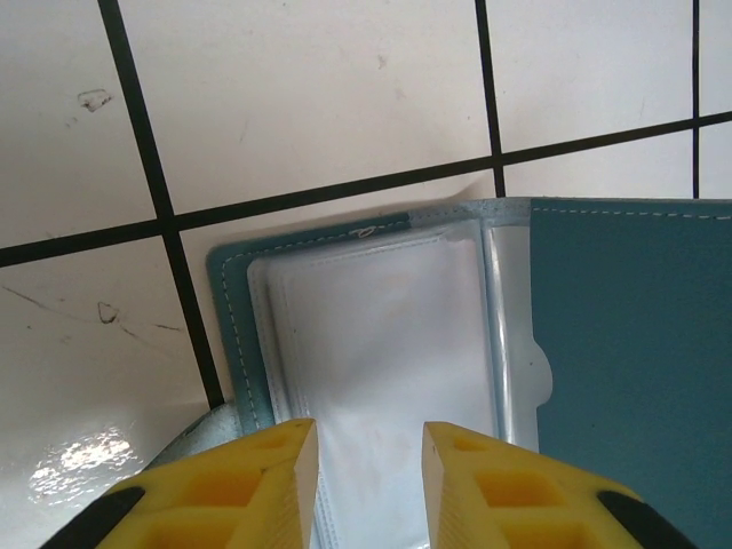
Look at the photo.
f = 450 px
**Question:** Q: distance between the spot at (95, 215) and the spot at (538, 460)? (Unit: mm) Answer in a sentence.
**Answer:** A straight line from the spot at (95, 215) to the spot at (538, 460) would be 104mm long.

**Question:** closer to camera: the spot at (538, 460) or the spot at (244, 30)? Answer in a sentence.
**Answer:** In the comparison between the spot at (538, 460) and the spot at (244, 30), the closer to the camera is the spot at (538, 460).

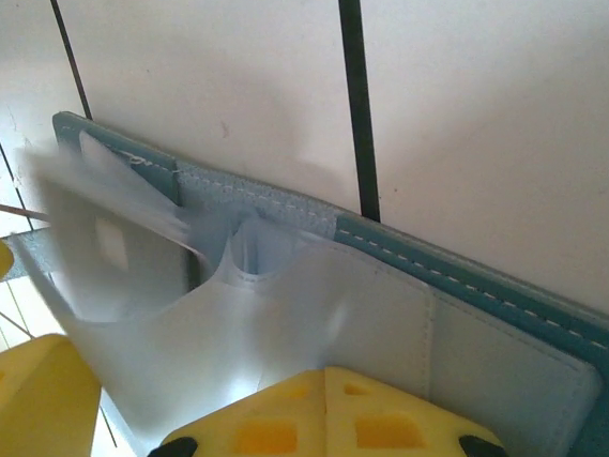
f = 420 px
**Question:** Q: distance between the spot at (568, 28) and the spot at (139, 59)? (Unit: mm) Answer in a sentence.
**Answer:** A straight line from the spot at (568, 28) to the spot at (139, 59) would be 93mm long.

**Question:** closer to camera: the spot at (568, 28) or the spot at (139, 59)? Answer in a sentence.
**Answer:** In the comparison between the spot at (568, 28) and the spot at (139, 59), the closer to the camera is the spot at (568, 28).

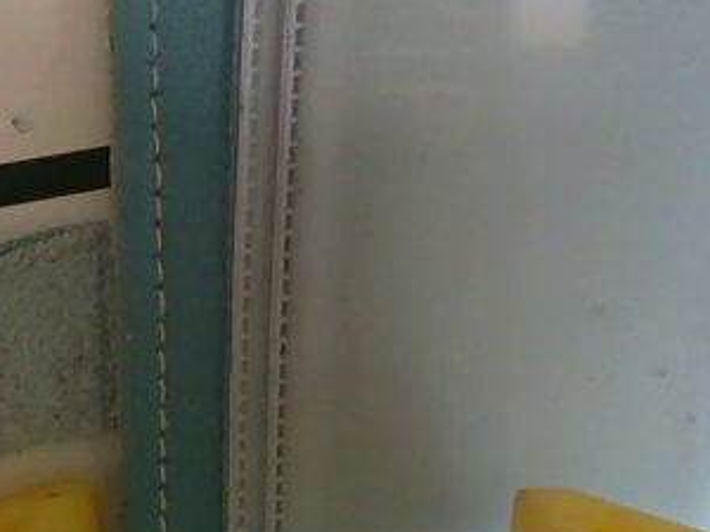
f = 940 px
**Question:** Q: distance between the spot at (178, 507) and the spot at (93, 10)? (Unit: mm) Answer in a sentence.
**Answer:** A straight line from the spot at (178, 507) to the spot at (93, 10) would be 50mm long.

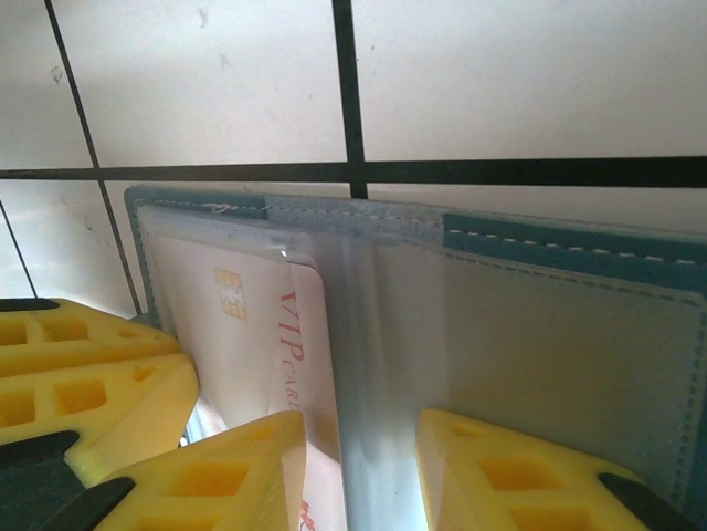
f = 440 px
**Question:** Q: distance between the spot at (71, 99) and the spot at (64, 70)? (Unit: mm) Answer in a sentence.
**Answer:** A straight line from the spot at (71, 99) to the spot at (64, 70) would be 8mm long.

